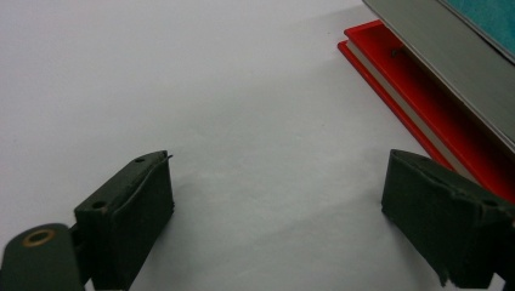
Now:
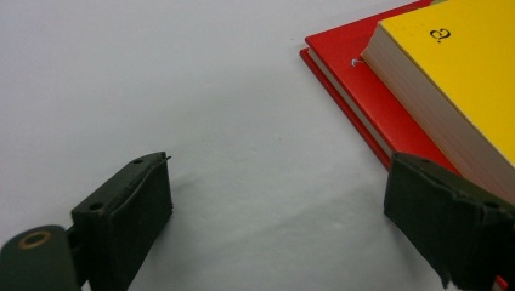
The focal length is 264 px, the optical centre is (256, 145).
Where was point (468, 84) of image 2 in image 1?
out of view
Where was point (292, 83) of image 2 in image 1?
[331, 73]
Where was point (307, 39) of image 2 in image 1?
[347, 31]
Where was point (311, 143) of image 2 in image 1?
[352, 130]
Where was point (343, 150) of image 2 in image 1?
[384, 137]
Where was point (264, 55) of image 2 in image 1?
[302, 47]
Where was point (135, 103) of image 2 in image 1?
[181, 89]
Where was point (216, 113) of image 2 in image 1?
[259, 100]
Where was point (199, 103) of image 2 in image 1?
[242, 90]
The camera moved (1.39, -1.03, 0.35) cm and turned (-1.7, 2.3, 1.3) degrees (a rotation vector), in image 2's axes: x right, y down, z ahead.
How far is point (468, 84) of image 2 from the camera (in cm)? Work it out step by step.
In image 1: out of view, so can't triangulate
Depth by eye ≈ 9.3 cm
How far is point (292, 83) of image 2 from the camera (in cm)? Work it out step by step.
In image 1: (331, 73)
Lens distortion: small
With the camera's turn undone = (331, 73) rotated by (1.7, -2.3, -1.3) degrees = (319, 64)
Disparity in x = 319 − 292 = 27 px
Pixels from centre = 319 − 256 = 63 px
Depth = (focal length × move right − pixels from centre × move ahead) ÷ disparity = (264 × 1.39 − 63 × 0.35) ÷ 27 = (366.96 − 22.05) ÷ 27 = 344.91 ÷ 27 = 12.8 cm
